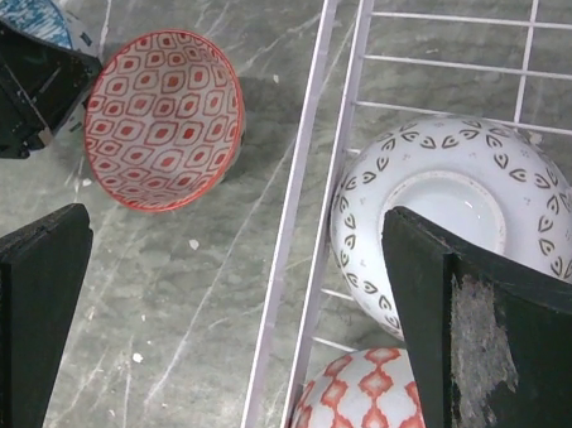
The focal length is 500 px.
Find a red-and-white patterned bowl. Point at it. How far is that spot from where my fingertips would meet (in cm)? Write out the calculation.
Where the fingertips would meet: pixel (244, 211), depth ≈ 14.9 cm
Red-and-white patterned bowl: pixel (164, 120), depth ≈ 35.9 cm
Ahead = object depth - fingertip depth = 35.9 - 14.9 = 21.0 cm
Right of the fingertips ≈ -6.2 cm
Down from the fingertips ≈ -4.2 cm
Straight-line distance = √(ahead² + right² + down²) = √(21.0² + (-6.2)² + (-4.2)²) = 22.3 cm
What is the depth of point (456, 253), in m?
0.103
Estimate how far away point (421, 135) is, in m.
0.220
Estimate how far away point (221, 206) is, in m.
0.351
